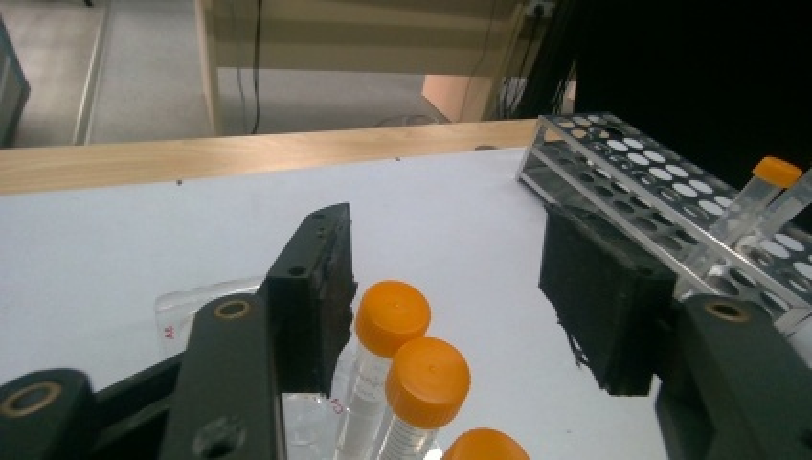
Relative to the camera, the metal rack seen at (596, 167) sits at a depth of 37.0 cm.
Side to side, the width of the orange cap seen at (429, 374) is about 2.0 cm.
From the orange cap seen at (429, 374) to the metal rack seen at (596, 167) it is 32.5 cm.
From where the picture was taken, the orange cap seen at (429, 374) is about 10.4 cm away.
